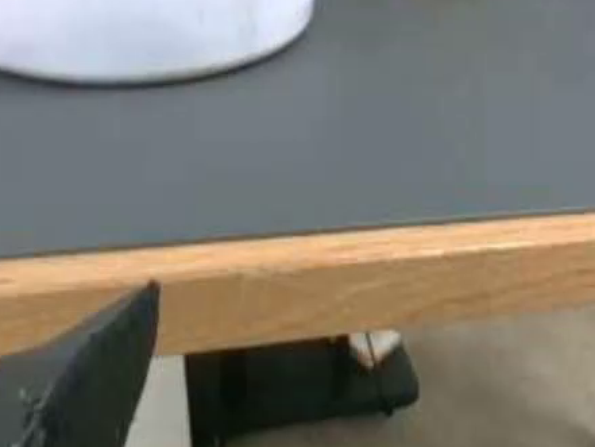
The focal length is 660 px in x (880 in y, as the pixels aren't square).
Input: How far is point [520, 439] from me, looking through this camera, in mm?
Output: 1234 millimeters, roughly.
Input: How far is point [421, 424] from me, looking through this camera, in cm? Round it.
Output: It's 126 centimeters away.
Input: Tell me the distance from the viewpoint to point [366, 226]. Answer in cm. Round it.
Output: I'd say 22 centimeters.
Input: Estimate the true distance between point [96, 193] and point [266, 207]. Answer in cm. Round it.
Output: About 6 centimeters.
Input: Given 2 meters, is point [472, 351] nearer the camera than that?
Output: yes
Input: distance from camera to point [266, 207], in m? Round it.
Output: It's about 0.23 meters away.
